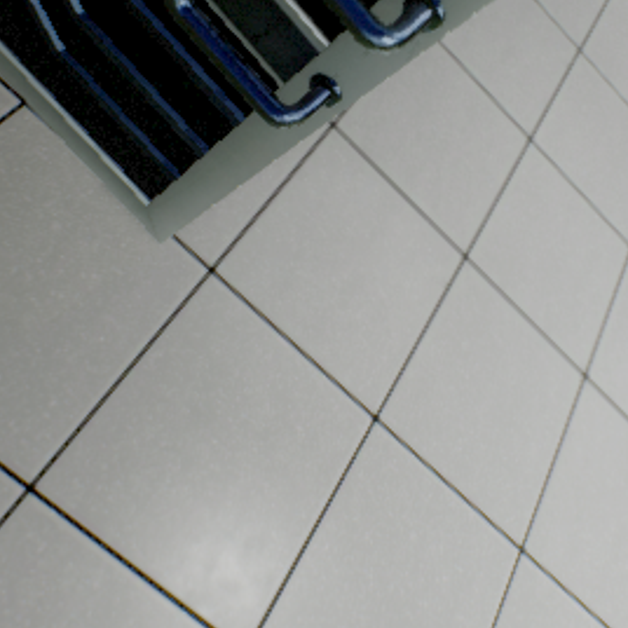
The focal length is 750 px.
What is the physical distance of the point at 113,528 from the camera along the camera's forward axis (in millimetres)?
1494

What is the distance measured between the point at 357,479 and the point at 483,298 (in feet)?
1.90

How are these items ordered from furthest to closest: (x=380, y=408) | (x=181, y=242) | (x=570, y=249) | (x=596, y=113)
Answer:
(x=596, y=113) > (x=570, y=249) > (x=380, y=408) > (x=181, y=242)

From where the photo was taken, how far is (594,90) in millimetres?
2393

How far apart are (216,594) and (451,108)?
1308 mm

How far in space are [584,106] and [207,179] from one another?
1590 millimetres

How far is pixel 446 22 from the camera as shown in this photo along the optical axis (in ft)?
2.44

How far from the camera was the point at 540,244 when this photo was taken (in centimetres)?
213

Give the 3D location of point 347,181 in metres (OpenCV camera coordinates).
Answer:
(0.09, -0.34, 1.84)

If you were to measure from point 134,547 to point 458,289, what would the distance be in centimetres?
94

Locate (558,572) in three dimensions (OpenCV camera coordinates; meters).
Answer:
(0.61, 0.60, 1.96)

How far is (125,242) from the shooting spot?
1564 millimetres

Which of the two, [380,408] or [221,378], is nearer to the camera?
[221,378]

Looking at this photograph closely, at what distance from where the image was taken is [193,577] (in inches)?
61.0

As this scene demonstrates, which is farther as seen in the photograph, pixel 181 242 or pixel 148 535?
pixel 181 242

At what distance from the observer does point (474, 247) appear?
201cm

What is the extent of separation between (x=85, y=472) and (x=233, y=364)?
33 cm

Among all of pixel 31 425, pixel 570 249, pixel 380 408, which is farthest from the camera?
pixel 570 249

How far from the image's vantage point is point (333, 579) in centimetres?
168

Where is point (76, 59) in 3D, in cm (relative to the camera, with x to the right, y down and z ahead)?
(-41, -45, 130)

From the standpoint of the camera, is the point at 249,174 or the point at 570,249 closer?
the point at 249,174

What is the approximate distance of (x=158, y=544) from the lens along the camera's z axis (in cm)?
153

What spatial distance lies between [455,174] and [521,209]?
0.81 ft
